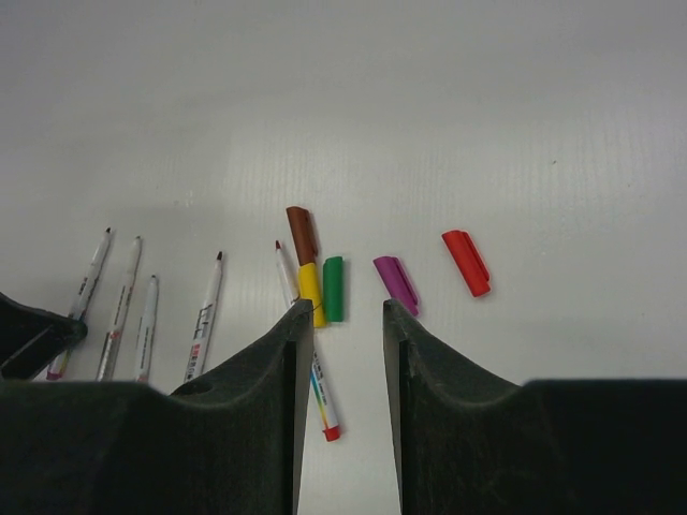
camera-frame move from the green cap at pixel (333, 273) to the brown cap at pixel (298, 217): 24mm left, 37mm up and 13mm forward
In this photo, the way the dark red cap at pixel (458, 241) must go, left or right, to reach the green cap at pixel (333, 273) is left.
